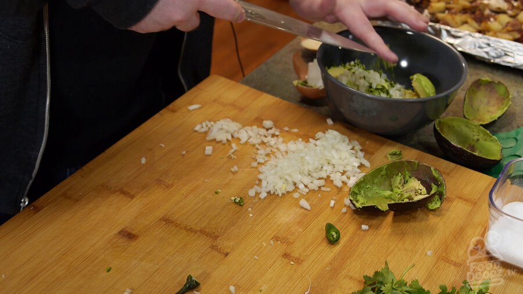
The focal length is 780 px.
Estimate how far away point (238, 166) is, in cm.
91.9
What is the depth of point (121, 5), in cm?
79.3
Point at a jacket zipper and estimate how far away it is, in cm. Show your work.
Location: (47, 104)
Edges: (27, 205), (47, 4)
Apparent size = √((47 − 27)² + (205 − 4)²) = 202 px
Real size ≈ 22.8 cm
Distance from the camera = focal length × real size ÷ apparent size = 780 × 22.8 ÷ 202 = 88.0 cm
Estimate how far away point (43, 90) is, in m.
0.88
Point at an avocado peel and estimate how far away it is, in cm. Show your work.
Location: (398, 187)
Edges: (350, 192), (444, 183)
Apparent size = √((444 − 350)² + (192 − 183)²) = 94 px
Real size ≈ 10.5 cm
Distance from the camera = focal length × real size ÷ apparent size = 780 × 10.5 ÷ 94 = 87.1 cm
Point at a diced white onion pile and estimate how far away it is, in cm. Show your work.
Location: (292, 157)
Edges: (194, 129), (363, 172)
Apparent size = √((363 − 194)² + (172 − 129)²) = 174 px
Real size ≈ 20.7 cm
Distance from the camera = focal length × real size ÷ apparent size = 780 × 20.7 ÷ 174 = 92.8 cm
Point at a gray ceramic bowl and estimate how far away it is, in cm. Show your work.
Location: (407, 65)
Edges: (326, 92), (466, 70)
Apparent size = √((466 − 326)² + (92 − 70)²) = 142 px
Real size ≈ 17.2 cm
Distance from the camera = focal length × real size ÷ apparent size = 780 × 17.2 ÷ 142 = 94.5 cm
